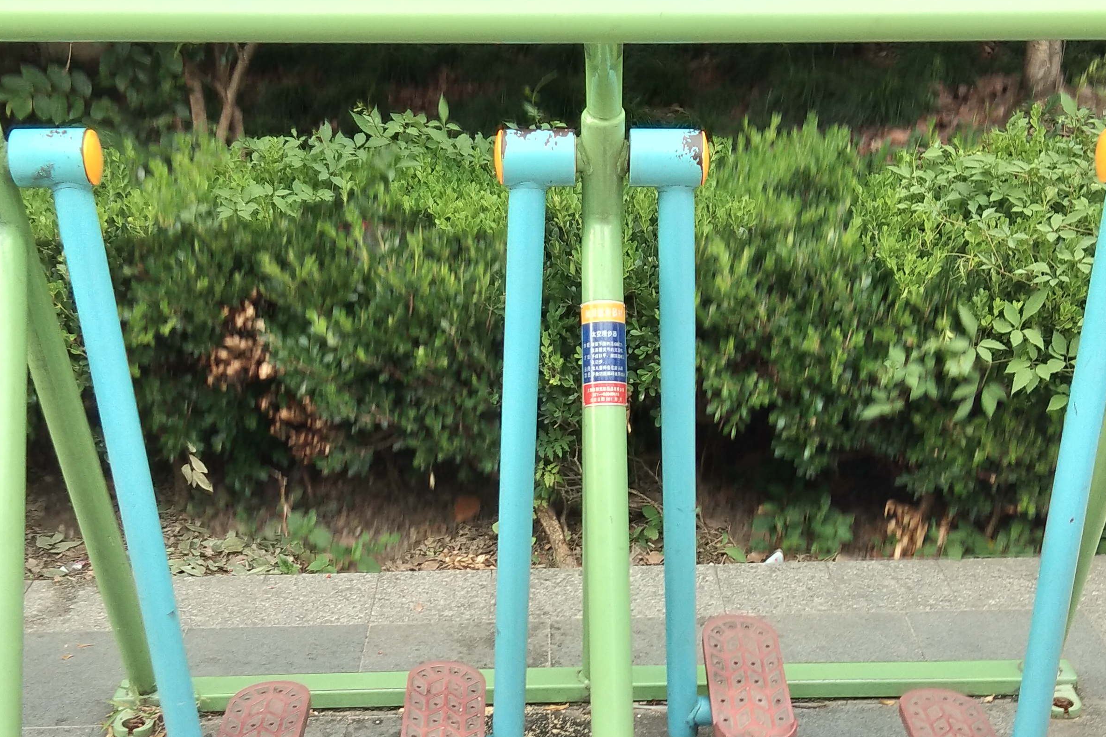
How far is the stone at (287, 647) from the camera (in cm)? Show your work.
Edges: (188, 652), (362, 648)
True span ≈ 33.3 cm
Span in pixels = √((362 − 188)² + (652 − 648)²) = 174 px
Focal length ≈ 1730 px
Distance = focal length × true span / span in pixels = 1730 × 33.3 / 174 = 331.1 cm
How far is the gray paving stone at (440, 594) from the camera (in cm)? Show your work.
Edges: (374, 597), (493, 597)
True span ≈ 25.6 cm
Span in pixels = 493 − 374 = 119 px
Distance = focal length × true span / span in pixels = 1730 × 25.6 / 119 = 372.2 cm
